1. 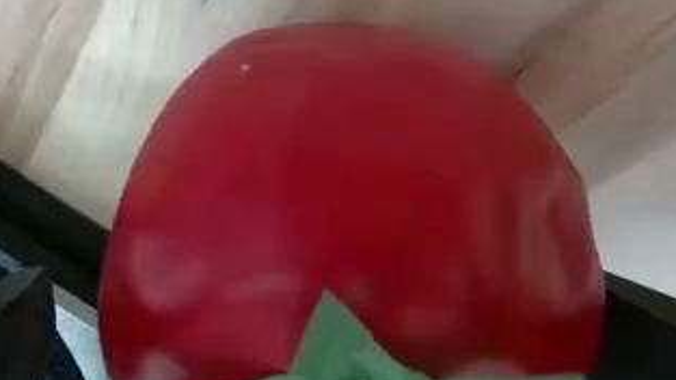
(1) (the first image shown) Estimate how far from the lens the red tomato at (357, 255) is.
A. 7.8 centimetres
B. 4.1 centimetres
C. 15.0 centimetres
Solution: A.
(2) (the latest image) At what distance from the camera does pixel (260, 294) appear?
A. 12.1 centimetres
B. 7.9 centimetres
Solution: B.
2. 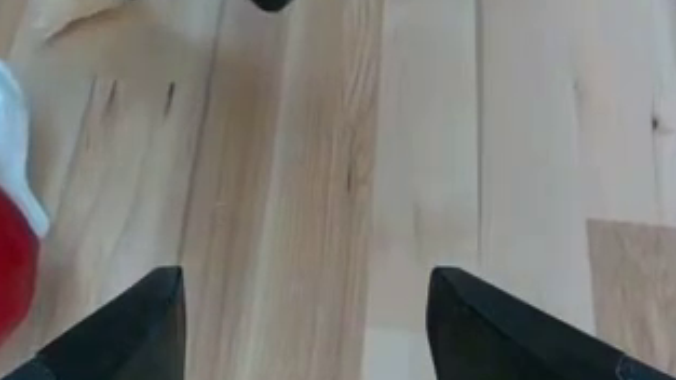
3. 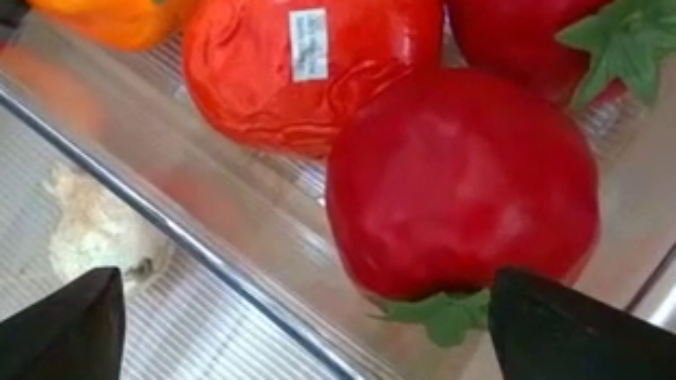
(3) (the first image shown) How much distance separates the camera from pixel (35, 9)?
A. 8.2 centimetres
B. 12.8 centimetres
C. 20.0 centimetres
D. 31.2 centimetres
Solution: B.
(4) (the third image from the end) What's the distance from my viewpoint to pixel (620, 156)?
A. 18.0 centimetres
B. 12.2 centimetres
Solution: B.
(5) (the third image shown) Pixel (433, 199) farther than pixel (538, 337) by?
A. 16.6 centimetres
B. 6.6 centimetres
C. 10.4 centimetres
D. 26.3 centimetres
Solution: B.
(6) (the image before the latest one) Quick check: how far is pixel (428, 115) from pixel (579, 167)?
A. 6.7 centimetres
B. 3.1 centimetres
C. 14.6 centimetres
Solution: A.
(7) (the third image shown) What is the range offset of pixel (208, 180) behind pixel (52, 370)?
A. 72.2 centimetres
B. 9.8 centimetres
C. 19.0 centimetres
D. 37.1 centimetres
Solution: C.
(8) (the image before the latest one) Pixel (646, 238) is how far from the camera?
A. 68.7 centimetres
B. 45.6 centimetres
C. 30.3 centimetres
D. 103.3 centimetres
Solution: C.
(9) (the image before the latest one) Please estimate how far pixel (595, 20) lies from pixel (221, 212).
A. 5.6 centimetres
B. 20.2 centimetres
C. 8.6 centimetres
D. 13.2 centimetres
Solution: B.
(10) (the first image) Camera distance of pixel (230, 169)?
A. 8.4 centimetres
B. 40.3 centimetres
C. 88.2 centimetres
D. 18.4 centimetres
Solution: A.
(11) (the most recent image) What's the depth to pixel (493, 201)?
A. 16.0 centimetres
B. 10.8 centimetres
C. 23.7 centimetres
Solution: A.
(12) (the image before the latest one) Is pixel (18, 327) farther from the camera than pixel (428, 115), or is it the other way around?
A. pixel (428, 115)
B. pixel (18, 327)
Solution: A.
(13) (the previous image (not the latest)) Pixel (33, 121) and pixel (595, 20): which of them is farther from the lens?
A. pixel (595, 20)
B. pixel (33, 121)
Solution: A.
